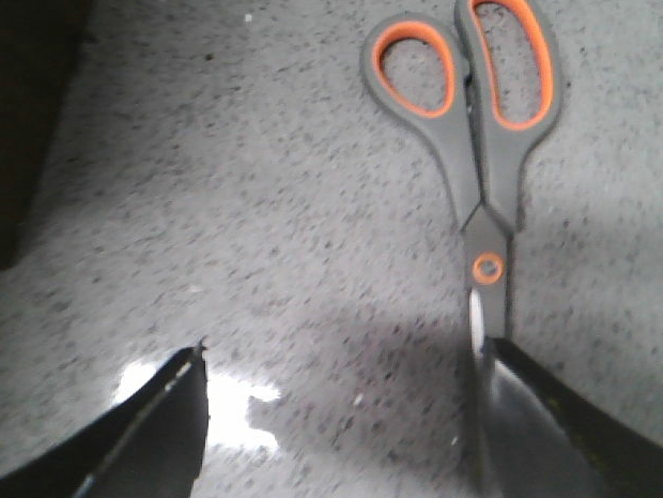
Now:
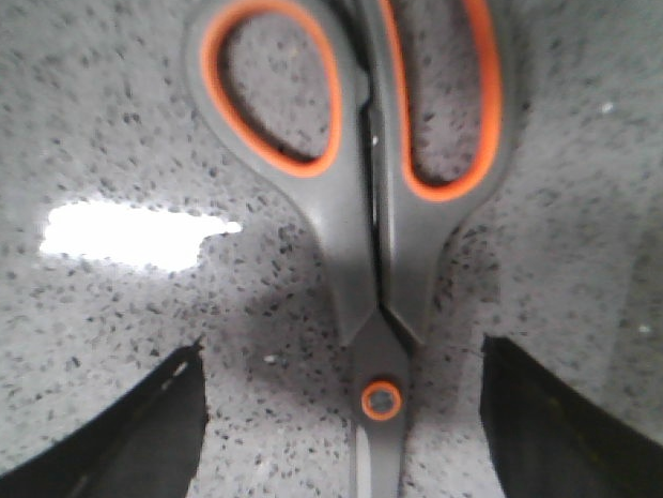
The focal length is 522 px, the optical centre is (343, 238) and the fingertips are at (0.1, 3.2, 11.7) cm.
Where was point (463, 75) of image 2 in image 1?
[526, 68]
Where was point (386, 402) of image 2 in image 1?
[491, 269]
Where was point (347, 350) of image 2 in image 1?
[462, 232]
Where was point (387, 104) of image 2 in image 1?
[481, 76]
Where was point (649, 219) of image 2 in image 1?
out of view
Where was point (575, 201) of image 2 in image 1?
[611, 142]
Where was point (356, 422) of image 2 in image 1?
[470, 288]
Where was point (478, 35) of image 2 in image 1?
[533, 35]
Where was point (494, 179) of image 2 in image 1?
[554, 114]
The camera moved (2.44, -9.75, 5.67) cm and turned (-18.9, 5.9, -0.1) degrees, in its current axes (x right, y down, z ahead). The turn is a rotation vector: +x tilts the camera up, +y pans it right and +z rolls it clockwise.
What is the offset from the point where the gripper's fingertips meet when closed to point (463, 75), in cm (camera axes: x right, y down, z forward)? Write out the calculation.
Same point in image 1: (526, 68)
Lens distortion: small
With the camera's turn undone = (526, 68) rotated by (18.9, -5.9, 0.1) degrees = (495, -144)
Disparity in y = -144 - 75 = -219 px
Pixels from centre = -144 - 238 = -382 px
Depth = (focal length · move down - pixels from centre · move ahead) / disparity = (522 · (-9.75) - (-382) · 5.67) / (-219) = (-5089.5 - (-2165.94)) / (-219) = -2923.56 / (-219) = 13.3 cm
Right of the camera = (x - centre x) · depth / focal length = (463 - 343) · 13.3 / 522 = 3.1 cm
Down from the camera = (y - centre y) · depth / focal length = (75 - 238) · 13.3 / 522 = -4.2 cm
Offset = (right, down, depth) - fingertips = (3.1, -4.2, 13.3) - (0.1, 3.2, 11.7) = (3.0, -7.4, 1.6) cm
Between the fingers? no
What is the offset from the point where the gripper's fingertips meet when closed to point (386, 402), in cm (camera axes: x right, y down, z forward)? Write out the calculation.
Same point in image 1: (491, 269)
Lens distortion: small
With the camera's turn undone = (491, 269) rotated by (18.9, -5.9, 0.1) degrees = (438, 95)
Disparity in y = 95 - 402 = -307 px
Pixels from centre = 95 - 238 = -143 px
Depth = (focal length · move down - pixels from centre · move ahead) / disparity = (522 · (-9.75) - (-143) · 5.67) / (-307) = (-5089.5 - (-810.81)) / (-307) = -4278.69 / (-307) = 13.9 cm
Right of the camera = (x - centre x) · depth / focal length = (386 - 343) · 13.9 / 522 = 1.1 cm
Down from the camera = (y - centre y) · depth / focal length = (402 - 238) · 13.9 / 522 = 4.4 cm
Offset = (right, down, depth) - fingertips = (1.1, 4.4, 13.9) - (0.1, 3.2, 11.7) = (1.0, 1.2, 2.2) cm
Between the fingers? no
